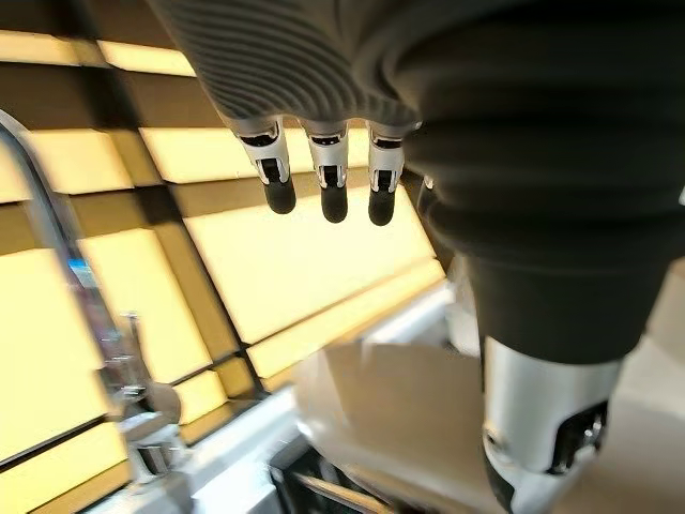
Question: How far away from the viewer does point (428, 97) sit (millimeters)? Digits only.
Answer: 55

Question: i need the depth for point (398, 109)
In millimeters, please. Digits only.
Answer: 77

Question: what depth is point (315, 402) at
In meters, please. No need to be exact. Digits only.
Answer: 0.15

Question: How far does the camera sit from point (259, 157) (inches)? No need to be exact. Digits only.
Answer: 5

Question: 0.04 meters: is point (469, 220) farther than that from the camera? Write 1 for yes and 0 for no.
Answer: 1

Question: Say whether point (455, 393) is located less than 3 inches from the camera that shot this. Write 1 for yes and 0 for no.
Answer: 0

